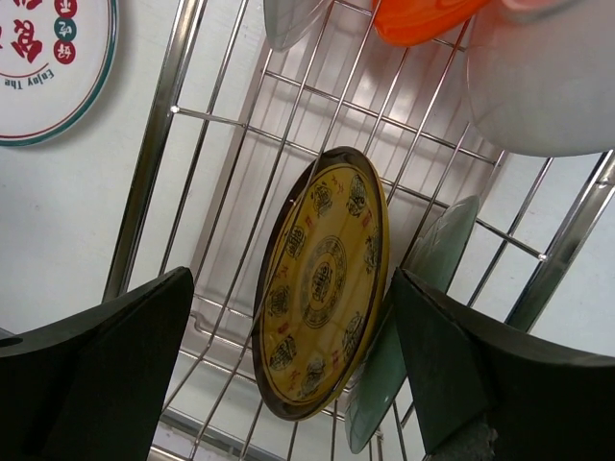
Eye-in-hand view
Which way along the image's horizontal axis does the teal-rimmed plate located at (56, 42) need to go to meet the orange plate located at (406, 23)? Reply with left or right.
Right.
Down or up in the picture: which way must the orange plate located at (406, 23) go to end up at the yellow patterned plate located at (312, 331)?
Down.
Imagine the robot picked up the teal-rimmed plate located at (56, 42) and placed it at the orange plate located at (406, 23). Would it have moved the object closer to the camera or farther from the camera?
Closer.
